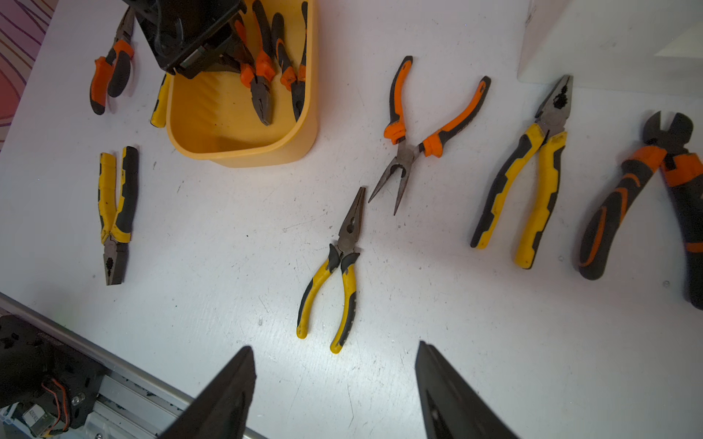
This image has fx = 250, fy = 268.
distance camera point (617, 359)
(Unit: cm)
21.5
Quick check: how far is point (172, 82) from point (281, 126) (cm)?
12.5
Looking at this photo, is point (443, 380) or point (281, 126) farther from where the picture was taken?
point (281, 126)
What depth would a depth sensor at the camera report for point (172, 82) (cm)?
27.9
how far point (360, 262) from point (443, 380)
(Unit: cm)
19.7
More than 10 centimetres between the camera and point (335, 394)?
Yes
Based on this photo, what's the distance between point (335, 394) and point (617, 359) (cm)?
25.8
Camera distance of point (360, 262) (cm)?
27.1
